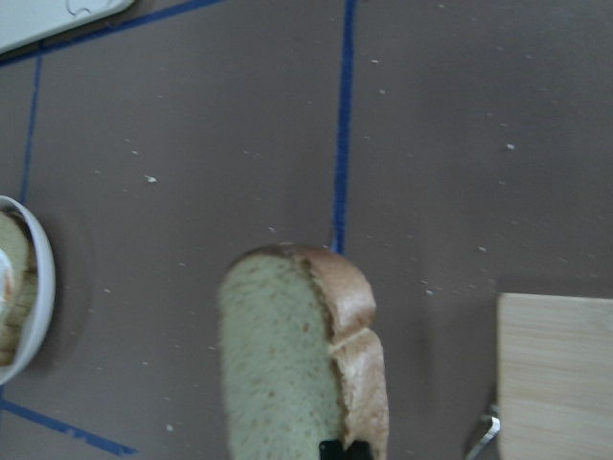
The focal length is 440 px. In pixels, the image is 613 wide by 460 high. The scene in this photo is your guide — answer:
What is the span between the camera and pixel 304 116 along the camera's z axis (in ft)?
1.099

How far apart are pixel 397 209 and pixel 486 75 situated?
9.9 centimetres

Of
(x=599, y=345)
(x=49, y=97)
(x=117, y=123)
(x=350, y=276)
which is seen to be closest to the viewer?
(x=350, y=276)

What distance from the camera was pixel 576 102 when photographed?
0.822 ft

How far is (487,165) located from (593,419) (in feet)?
0.479

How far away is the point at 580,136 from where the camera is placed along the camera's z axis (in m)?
0.248

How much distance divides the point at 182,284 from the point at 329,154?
16.7cm

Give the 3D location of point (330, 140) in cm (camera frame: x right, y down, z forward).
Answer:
(1.7, -6.4, 32.2)

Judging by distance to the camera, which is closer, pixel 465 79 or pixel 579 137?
pixel 579 137

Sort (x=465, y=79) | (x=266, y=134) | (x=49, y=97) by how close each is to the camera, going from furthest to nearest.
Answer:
(x=49, y=97) > (x=266, y=134) > (x=465, y=79)

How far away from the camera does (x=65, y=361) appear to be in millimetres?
436

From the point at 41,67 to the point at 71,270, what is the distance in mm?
249

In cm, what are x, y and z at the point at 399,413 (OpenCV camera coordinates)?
(5.8, 11.6, 27.8)

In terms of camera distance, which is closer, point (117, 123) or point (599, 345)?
point (599, 345)

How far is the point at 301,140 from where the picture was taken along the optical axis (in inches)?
13.14

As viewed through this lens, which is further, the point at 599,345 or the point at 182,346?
the point at 182,346

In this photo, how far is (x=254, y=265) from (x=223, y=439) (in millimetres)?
220

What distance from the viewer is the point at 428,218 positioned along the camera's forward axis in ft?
0.929

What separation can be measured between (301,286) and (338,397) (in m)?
0.040

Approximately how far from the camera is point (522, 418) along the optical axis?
0.230 meters

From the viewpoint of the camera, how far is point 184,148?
391 millimetres

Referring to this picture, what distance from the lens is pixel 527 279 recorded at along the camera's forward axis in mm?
252

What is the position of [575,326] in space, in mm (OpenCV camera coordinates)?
(136, 50, 224)
